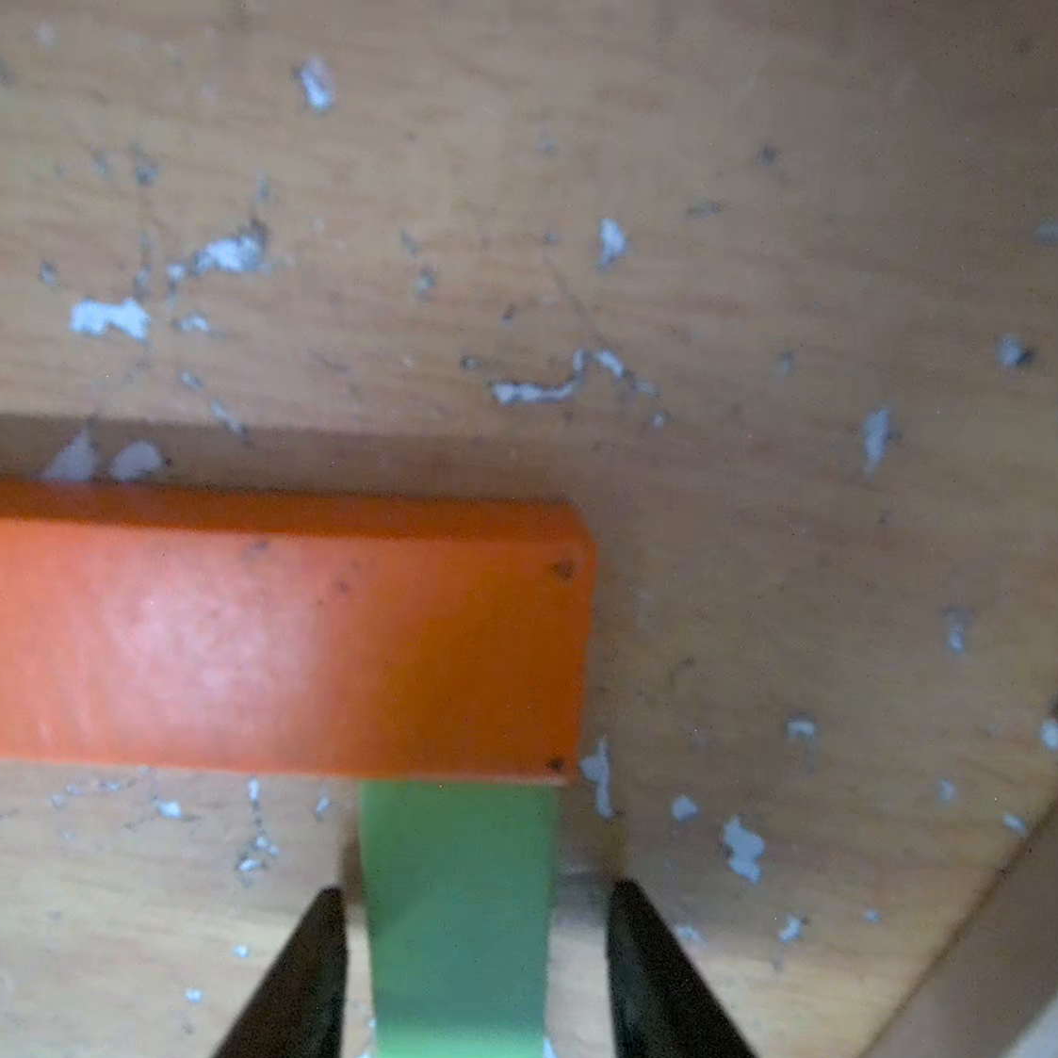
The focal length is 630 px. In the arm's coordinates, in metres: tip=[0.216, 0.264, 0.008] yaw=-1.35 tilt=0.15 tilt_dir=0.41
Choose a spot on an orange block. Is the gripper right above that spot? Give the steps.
Orange block: pixel (135, 626)
Where the gripper would land: (467, 920)
Offset right in the picture ≈ -0.037 m
Offset up in the picture ≈ 0.049 m
Picture right, in the arm's axes = (cos(yaw), sin(yaw)) = (cos(-1.35), sin(-1.35)) = (0.219, -0.976)
Picture up, in the arm's axes = (-sin(yaw), cos(yaw)) = (0.976, 0.219)
Move = offset right × picture right + offset up × picture up = -0.037 × (0.219, -0.976) + 0.049 × (0.976, 0.219) = (0.040, 0.047) m
New position = tip + move = (0.216, 0.264) + (0.040, 0.047) = (0.256, 0.311) m
Distance to move = √(0.040² + 0.047²) = 0.062 m
Lined up (within 0.02 m)? 0.062 ≥ 0.02, so no
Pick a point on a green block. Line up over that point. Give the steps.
Green block: pixel (455, 841)
Where the gripper would land: (467, 920)
Offset right in the picture ≈ -0.001 m
Offset up in the picture ≈ 0.021 m
Picture right, in the arm's axes = (cos(yaw), sin(yaw)) = (cos(-1.35), sin(-1.35)) = (0.219, -0.976)
Picture up, in the arm's axes = (-sin(yaw), cos(yaw)) = (0.976, 0.219)
Move = offset right × picture right + offset up × picture up = -0.001 × (0.219, -0.976) + 0.021 × (0.976, 0.219) = (0.020, 0.006) m
New position = tip + move = (0.216, 0.264) + (0.020, 0.006) = (0.236, 0.270) m
Distance to move = √(0.020² + 0.006²) = 0.021 m
Lined up before moving (within 0.02 m)? 0.021 ≥ 0.02, so no
